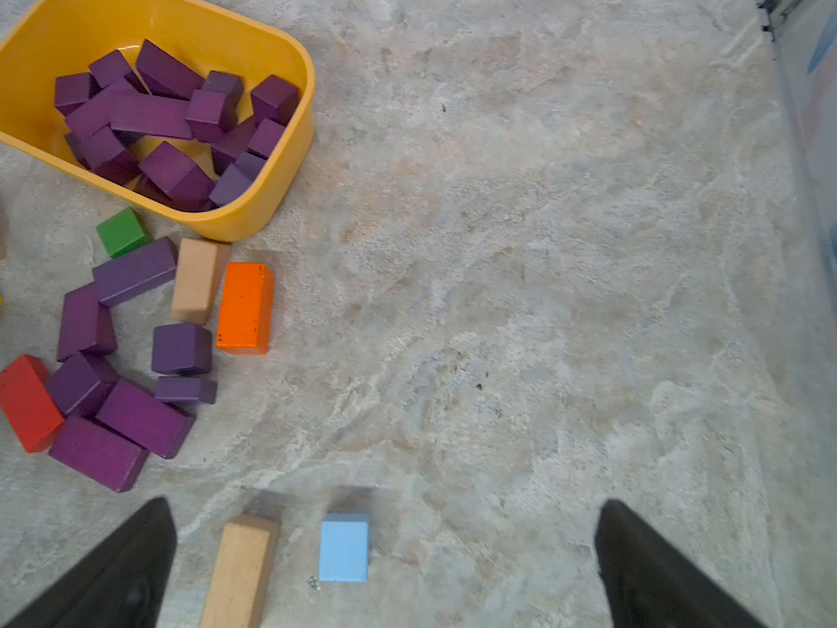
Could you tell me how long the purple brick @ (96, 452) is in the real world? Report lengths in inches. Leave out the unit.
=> 2.4
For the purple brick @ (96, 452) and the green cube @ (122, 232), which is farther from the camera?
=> green cube
